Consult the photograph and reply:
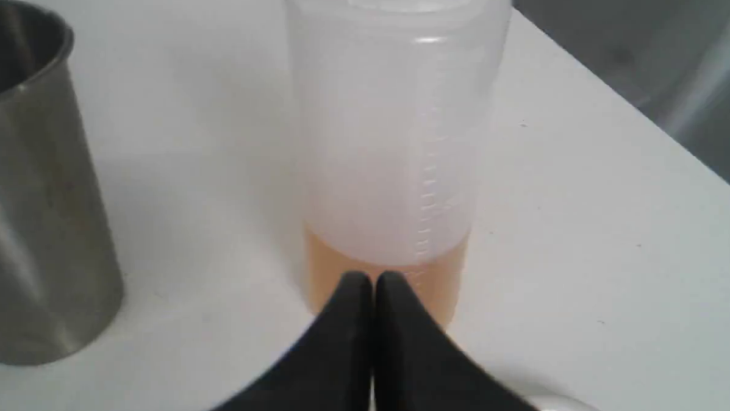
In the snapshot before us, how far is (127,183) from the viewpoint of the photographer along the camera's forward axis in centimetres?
30.8

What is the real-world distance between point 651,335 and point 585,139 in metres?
0.162

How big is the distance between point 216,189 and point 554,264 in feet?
0.619

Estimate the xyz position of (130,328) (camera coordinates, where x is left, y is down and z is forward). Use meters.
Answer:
(0.101, 0.053, 0.238)

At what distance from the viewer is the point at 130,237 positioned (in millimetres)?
278

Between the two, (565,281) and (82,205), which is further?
(565,281)

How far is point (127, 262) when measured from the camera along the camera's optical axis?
0.267 m

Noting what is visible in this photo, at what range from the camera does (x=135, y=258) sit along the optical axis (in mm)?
269

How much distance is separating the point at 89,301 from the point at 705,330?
27.8 cm

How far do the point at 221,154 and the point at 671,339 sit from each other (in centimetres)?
26.1

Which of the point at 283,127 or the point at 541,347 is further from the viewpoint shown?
the point at 283,127

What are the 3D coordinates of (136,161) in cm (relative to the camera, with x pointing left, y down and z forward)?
(13.4, -2.6, 32.3)

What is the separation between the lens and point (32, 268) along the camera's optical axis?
0.639 feet

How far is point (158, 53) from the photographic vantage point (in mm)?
419

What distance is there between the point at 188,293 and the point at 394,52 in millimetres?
162

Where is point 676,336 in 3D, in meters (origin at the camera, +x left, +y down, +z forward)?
(-0.146, 0.061, 0.258)

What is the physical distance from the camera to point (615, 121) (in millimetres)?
398

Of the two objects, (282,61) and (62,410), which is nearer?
(62,410)

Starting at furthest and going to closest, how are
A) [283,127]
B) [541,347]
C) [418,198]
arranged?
[283,127] → [541,347] → [418,198]

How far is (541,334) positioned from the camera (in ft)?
0.828

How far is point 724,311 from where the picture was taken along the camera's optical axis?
271 mm

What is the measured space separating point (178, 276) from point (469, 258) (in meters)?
0.145

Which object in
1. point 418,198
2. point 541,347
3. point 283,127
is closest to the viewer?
point 418,198
